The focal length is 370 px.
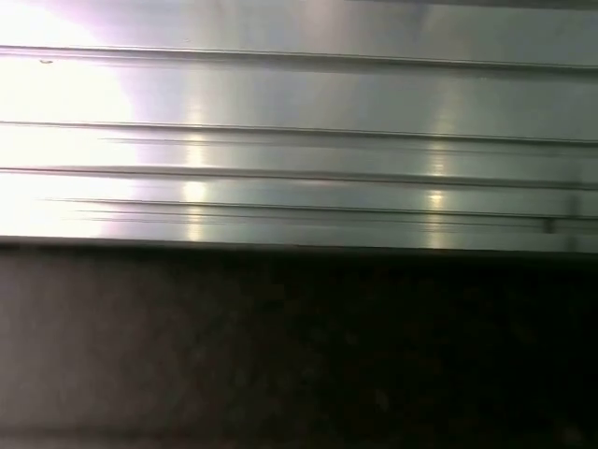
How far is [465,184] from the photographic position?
0.203 m

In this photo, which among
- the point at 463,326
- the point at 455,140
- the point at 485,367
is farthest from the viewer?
the point at 455,140

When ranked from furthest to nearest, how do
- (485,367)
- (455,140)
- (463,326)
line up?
1. (455,140)
2. (485,367)
3. (463,326)

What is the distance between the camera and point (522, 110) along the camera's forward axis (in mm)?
202

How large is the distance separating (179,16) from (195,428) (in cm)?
20.5

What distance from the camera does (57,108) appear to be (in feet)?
0.672

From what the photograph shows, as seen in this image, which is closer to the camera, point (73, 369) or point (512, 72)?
point (73, 369)

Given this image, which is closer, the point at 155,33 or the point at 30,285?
the point at 30,285

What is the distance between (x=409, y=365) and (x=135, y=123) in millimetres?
189

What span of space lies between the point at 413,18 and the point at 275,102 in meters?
0.087

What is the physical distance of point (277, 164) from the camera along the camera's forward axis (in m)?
0.210

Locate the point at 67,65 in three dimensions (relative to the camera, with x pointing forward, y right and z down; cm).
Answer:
(20.2, -12.8, -9.1)

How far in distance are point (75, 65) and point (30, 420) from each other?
0.181m

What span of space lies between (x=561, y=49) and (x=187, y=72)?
20.3 cm

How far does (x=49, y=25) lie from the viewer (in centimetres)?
19.9

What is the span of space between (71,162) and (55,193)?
20mm

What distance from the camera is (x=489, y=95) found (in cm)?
20.2

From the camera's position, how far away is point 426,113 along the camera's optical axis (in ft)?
0.671

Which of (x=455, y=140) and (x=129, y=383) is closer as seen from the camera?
(x=129, y=383)

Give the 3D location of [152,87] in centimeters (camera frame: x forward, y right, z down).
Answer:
(20.4, -8.2, -7.9)

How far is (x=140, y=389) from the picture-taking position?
6.12 inches

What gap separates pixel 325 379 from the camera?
15.3 centimetres

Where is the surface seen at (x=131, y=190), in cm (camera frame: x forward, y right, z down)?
(20.8, -9.5, -2.2)
